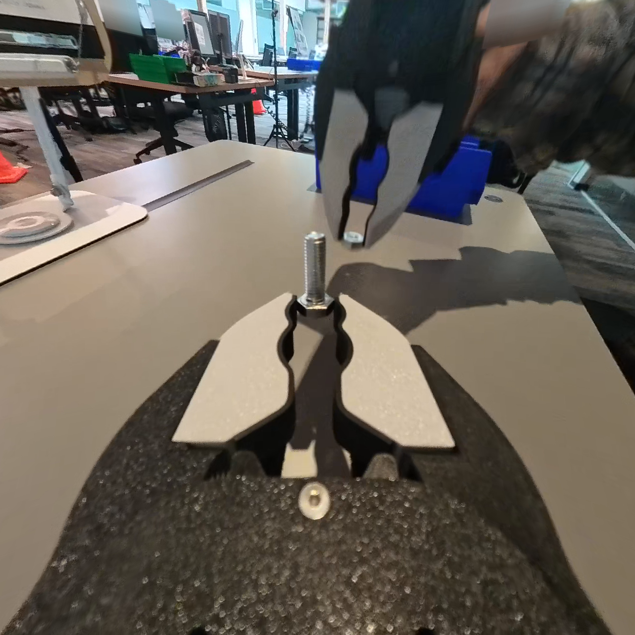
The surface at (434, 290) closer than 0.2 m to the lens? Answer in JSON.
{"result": false}
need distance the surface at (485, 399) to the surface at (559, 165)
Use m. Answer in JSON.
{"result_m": 5.45}
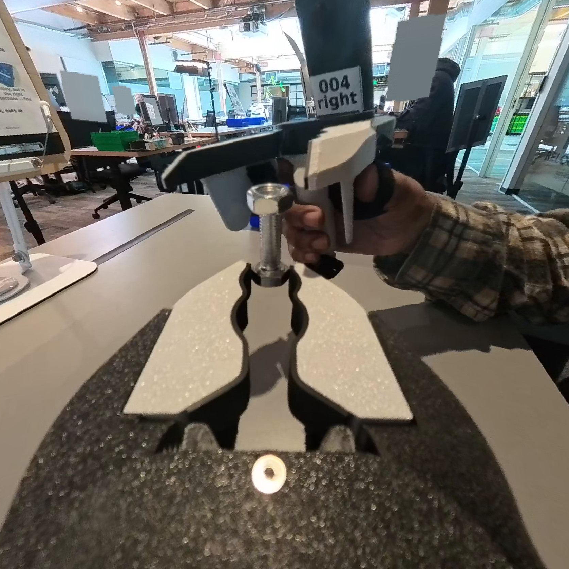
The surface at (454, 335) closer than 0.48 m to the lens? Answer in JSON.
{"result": true}
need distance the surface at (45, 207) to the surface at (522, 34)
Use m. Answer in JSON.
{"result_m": 6.77}
